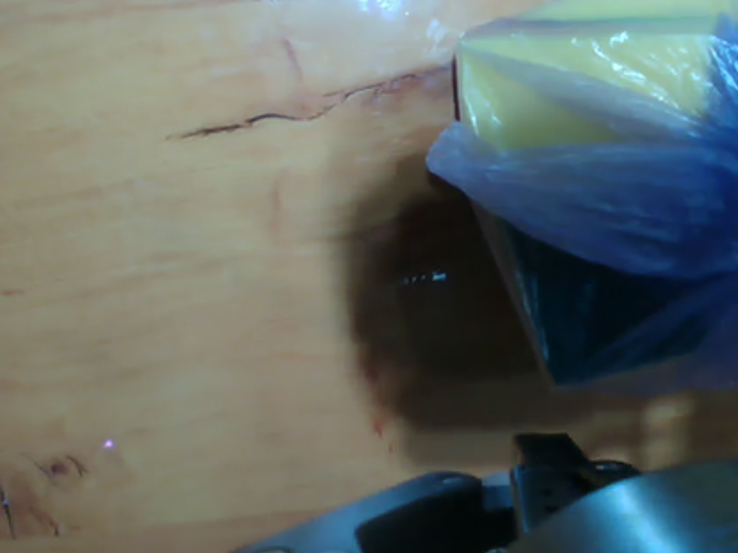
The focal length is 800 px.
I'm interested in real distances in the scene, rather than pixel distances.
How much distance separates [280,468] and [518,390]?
0.140m

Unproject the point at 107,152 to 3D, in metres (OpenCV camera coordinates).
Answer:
(-0.128, -0.061, 0.403)

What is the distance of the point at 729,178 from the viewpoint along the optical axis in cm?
28.2

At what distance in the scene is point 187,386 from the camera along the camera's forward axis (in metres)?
0.440

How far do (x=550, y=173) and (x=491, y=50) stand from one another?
77 mm

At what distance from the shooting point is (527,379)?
43.5 cm

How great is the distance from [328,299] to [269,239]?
4.4cm

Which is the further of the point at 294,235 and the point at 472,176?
the point at 294,235

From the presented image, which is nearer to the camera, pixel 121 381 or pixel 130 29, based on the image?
pixel 130 29

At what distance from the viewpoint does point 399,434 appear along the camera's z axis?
1.464 ft

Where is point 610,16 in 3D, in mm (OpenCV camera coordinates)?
(96, -103, 316)

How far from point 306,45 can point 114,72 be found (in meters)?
0.093

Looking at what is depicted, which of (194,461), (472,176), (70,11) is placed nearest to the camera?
(472,176)

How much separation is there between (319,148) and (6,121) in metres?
0.151

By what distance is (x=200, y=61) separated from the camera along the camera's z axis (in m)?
0.390

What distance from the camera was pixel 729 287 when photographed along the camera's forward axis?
1.016 ft

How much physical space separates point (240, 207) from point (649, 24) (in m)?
0.212

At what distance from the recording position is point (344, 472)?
0.454 metres

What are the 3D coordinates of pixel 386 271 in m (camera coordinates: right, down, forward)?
(0.009, -0.003, 0.419)

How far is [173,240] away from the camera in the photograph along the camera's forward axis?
1.365 ft

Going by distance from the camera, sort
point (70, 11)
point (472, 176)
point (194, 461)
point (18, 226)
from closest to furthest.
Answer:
point (472, 176), point (70, 11), point (18, 226), point (194, 461)

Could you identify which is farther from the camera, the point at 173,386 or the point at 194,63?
the point at 173,386

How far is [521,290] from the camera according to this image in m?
0.351
